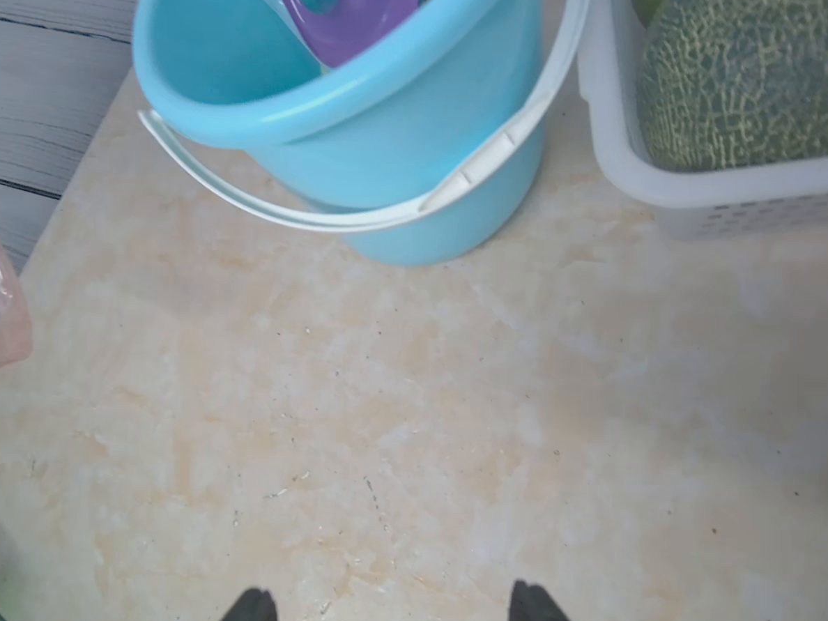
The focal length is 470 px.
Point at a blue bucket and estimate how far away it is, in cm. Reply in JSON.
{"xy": [391, 139], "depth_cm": 20.1}
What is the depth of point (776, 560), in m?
0.22
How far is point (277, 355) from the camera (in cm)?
36.9
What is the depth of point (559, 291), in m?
0.30
